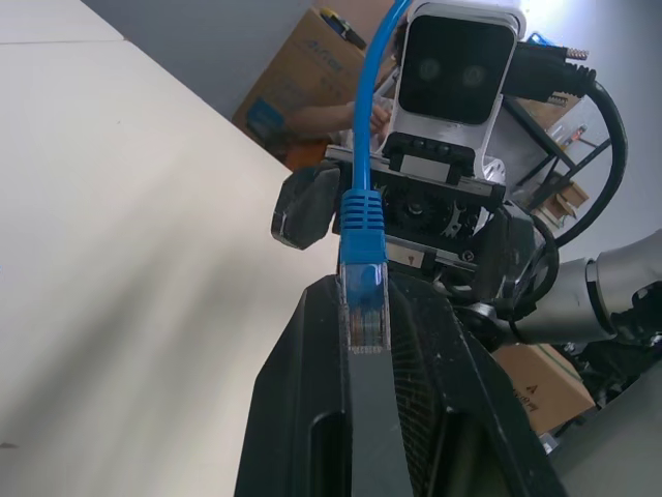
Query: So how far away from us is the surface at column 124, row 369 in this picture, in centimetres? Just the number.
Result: 24.9
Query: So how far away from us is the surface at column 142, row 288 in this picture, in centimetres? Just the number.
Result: 30.5
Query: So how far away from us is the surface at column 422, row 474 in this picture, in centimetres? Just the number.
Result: 6.9
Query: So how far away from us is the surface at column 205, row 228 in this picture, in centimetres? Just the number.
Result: 41.8
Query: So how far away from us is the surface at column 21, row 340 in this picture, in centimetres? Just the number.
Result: 21.9
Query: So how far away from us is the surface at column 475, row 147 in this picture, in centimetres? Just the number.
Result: 17.7
